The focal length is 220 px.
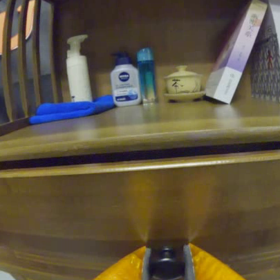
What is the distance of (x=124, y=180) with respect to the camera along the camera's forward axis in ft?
0.423

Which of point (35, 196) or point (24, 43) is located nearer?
point (35, 196)

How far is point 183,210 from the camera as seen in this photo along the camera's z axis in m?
0.128

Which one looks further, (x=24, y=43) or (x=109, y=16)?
(x=109, y=16)

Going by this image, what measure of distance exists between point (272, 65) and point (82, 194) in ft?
1.268

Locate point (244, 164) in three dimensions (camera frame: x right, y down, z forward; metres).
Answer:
(0.059, 0.015, 0.116)

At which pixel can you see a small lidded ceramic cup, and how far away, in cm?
[182, 82], 41.4 cm

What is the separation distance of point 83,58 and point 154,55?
16.0 cm

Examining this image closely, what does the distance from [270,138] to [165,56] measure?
0.400 meters

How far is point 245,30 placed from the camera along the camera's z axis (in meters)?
0.297

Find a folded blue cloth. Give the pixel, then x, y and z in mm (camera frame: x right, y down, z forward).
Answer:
[70, 111], at (-127, -62, 390)

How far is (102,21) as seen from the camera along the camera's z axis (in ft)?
1.532

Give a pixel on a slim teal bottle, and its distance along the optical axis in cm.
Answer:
(146,74), 46.3 cm

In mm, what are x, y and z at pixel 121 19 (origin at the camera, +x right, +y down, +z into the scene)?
(-55, -335, 461)

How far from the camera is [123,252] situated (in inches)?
5.61

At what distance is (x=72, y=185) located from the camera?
0.440ft

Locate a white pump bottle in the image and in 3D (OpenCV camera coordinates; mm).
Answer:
[78, 69], at (-132, -171, 436)

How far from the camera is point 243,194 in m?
0.121

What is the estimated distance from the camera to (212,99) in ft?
1.371

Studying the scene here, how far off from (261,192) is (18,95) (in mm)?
433

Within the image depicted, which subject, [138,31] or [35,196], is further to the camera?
[138,31]
